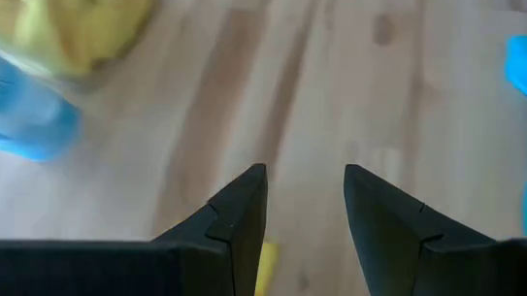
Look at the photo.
Must the jaws be moved left so they line up with the bottle? Yes
If we only count the gripper's forward direction, how far is the bottle from the fingertips (centimeters)? Approx. 11.7 cm
